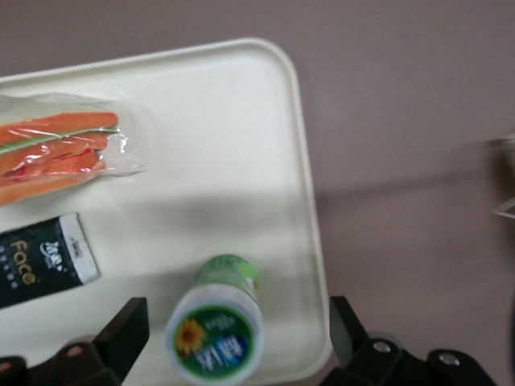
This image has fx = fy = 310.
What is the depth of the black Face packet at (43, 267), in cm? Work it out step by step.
Actual size ≈ 5.1 cm
Opposite edges: (31, 225), (51, 293)
Size in pixels = √((51 - 31)² + (293 - 225)²) = 71 px
Depth = focal length × actual size / size in pixels = 310 × 5.1 / 71 = 22.3 cm
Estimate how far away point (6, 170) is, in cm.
16.9
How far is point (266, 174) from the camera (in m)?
0.24
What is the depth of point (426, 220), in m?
0.25
